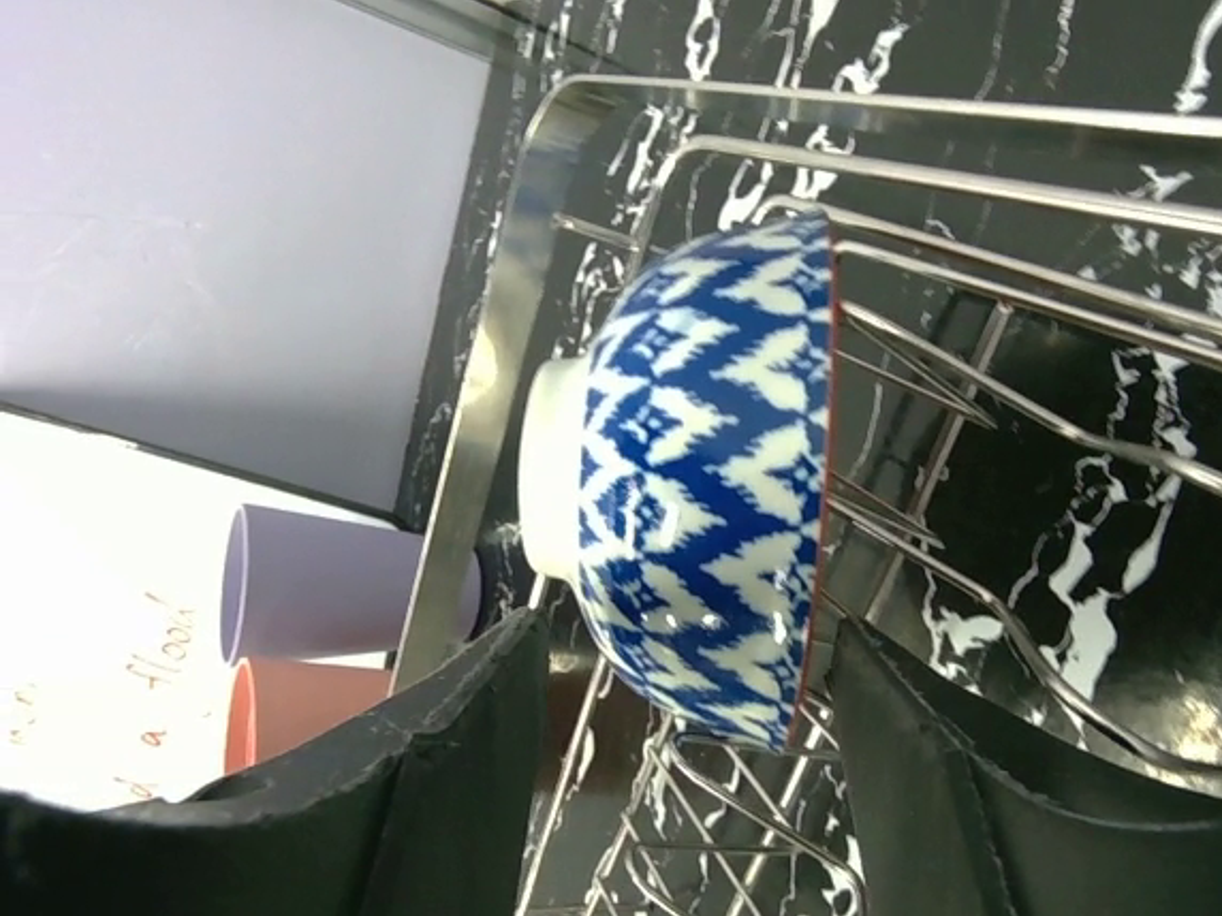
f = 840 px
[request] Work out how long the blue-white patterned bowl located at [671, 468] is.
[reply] 7.8 cm
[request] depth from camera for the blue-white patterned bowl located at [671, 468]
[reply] 12.2 cm
